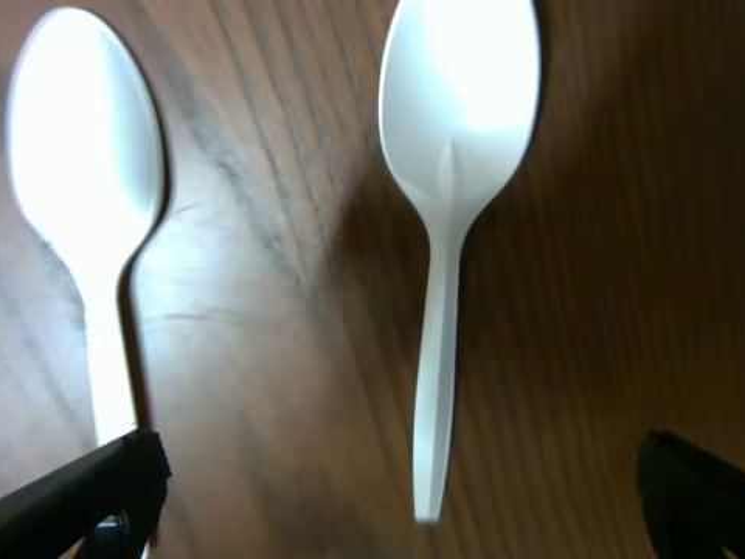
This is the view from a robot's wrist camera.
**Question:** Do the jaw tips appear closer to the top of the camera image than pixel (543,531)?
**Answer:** Yes.

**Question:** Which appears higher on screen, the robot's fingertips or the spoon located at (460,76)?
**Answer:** The spoon located at (460,76).

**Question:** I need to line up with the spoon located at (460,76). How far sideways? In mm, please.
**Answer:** 16mm right.

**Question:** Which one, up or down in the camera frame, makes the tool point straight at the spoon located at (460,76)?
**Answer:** Up.

